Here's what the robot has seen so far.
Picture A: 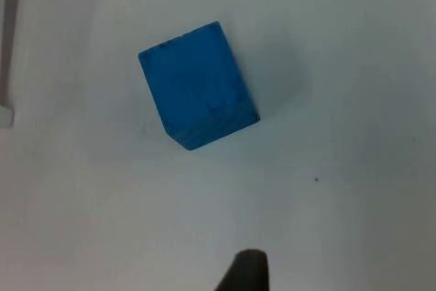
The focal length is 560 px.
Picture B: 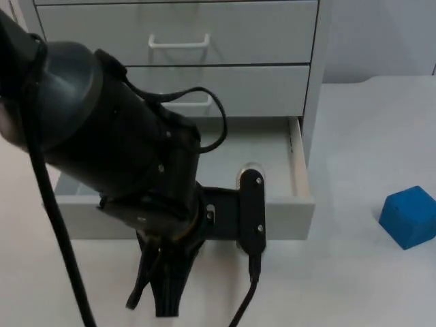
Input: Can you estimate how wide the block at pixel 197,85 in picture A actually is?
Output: 1.9 inches.
